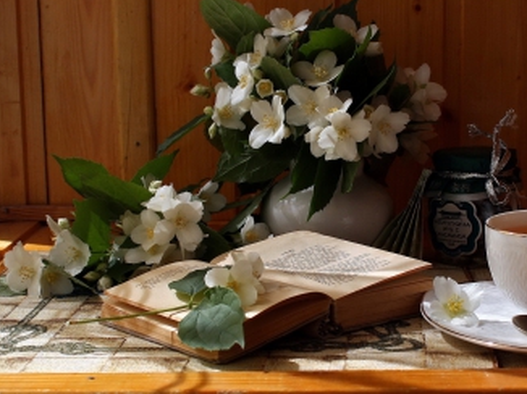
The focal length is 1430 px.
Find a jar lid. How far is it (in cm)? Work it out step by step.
Pixel: (467, 159)
Opposite edges: (434, 160), (514, 159)
Apparent span = √((514 − 434)² + (160 − 159)²) = 80 px
True span ≈ 5.9 cm
Distance = focal length × true span ÷ apparent span = 1430 × 5.9 ÷ 80 = 105.5 cm
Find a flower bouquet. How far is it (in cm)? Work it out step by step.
Pixel: (307, 100)
Opposite edges: (194, 88), (430, 126)
Apparent span = √((430 − 194)² + (126 − 88)²) = 239 px
True span ≈ 17.3 cm
Distance = focal length × true span ÷ apparent span = 1430 × 17.3 ÷ 239 = 103.5 cm
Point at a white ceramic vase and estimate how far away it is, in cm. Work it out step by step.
Pixel: (335, 215)
Opposite edges: (262, 210), (392, 210)
Apparent span = 392 − 262 = 130 px
True span ≈ 9.5 cm
Distance = focal length × true span ÷ apparent span = 1430 × 9.5 ÷ 130 = 104.5 cm
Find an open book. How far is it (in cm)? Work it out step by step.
Pixel: (290, 296)
Opposite edges: (102, 312), (429, 276)
Apparent span = √((429 − 102)² + (312 − 276)²) = 329 px
True span ≈ 20.5 cm
Distance = focal length × true span ÷ apparent span = 1430 × 20.5 ÷ 329 = 89.1 cm
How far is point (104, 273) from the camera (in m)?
0.984
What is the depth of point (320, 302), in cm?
86.7
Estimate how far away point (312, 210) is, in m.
1.014
